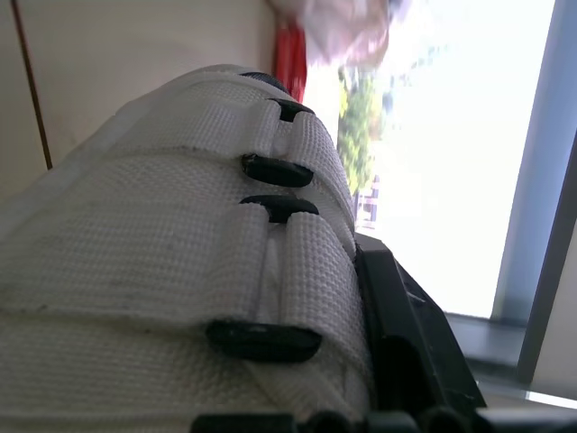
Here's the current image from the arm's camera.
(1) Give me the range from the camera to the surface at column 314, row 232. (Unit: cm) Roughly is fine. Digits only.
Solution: 7
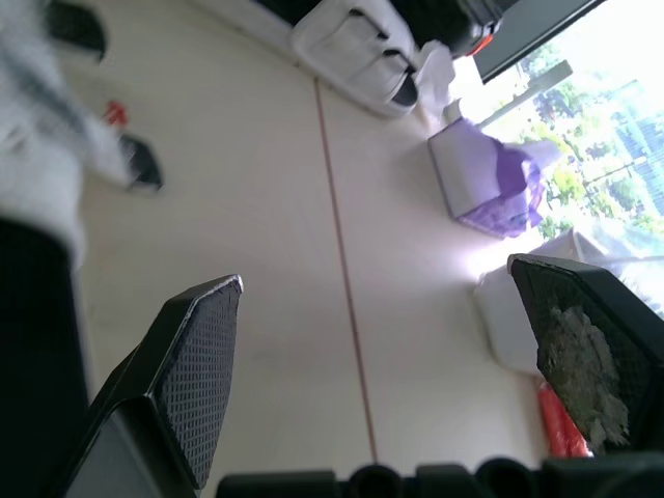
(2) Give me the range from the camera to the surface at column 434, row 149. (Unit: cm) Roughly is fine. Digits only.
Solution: 48
